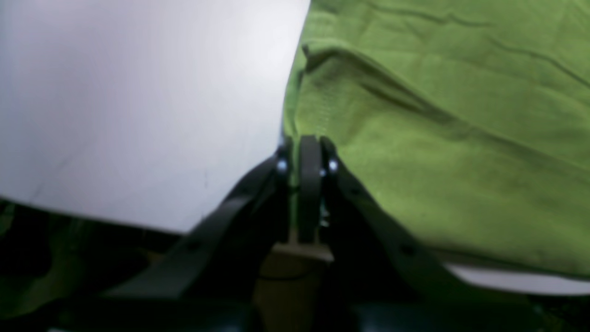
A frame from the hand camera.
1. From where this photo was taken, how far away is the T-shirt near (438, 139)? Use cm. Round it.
15 cm
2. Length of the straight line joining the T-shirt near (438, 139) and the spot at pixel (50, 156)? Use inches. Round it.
9 in
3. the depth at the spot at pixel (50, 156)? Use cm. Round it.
14 cm
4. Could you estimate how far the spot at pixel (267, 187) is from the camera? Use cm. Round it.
9 cm
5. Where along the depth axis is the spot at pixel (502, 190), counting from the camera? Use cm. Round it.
15 cm
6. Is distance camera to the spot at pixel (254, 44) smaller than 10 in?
Yes
